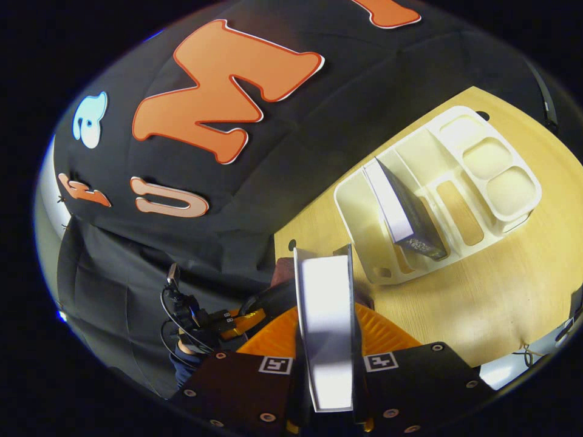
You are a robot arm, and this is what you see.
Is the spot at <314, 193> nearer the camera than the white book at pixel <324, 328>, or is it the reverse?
the white book at pixel <324, 328>
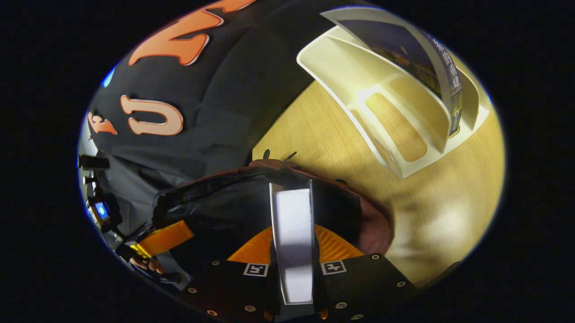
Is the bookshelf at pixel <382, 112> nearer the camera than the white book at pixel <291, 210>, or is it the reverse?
the white book
